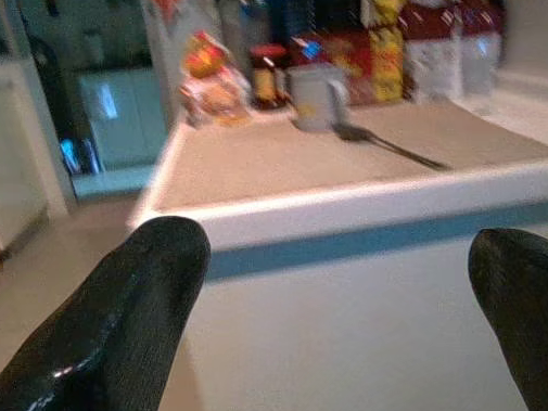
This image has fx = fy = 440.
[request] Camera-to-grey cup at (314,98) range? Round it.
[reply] 0.62 m
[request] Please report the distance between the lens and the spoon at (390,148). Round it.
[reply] 0.48 m
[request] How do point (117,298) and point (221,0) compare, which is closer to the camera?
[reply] point (117,298)
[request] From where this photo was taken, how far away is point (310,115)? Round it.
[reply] 0.62 m
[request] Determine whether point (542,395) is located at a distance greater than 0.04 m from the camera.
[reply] yes
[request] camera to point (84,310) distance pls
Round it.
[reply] 0.07 m
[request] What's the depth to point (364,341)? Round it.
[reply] 0.49 m
